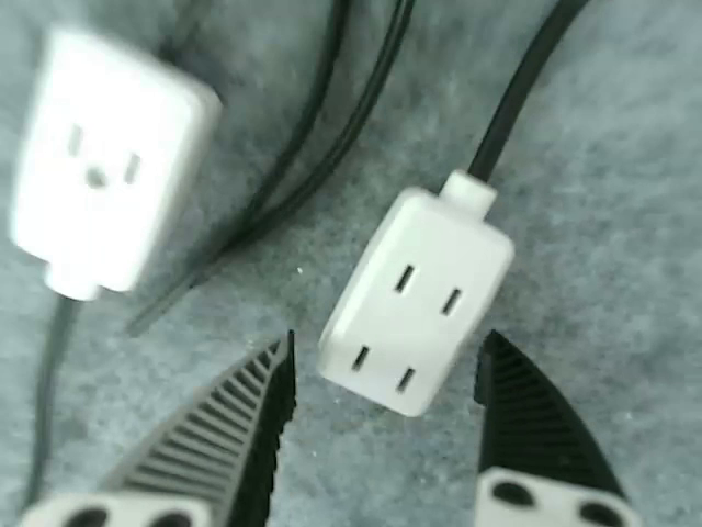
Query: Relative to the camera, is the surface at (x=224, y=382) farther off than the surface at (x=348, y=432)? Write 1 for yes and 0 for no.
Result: 0
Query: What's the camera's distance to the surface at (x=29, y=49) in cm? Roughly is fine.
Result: 10
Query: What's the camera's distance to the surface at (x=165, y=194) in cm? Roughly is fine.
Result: 9
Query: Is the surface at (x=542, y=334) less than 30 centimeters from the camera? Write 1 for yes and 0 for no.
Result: 1
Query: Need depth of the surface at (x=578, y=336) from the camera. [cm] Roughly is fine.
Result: 13
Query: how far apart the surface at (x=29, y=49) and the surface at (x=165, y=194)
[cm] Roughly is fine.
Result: 4
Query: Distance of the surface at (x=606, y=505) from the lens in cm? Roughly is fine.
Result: 7
